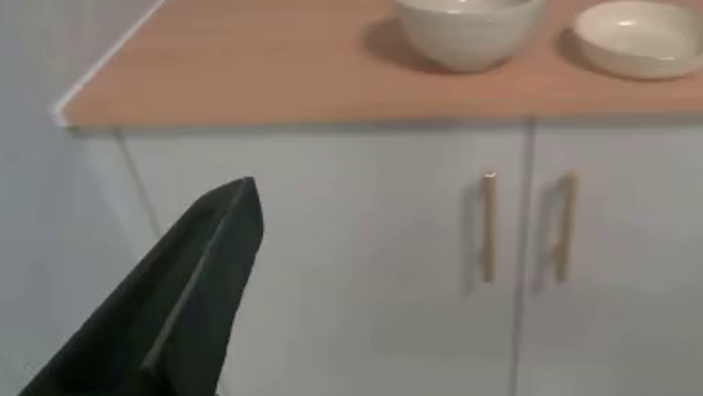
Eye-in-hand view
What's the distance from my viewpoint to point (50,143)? About 561 millimetres
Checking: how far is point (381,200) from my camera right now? About 619 millimetres
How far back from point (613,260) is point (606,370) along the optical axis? About 115 millimetres
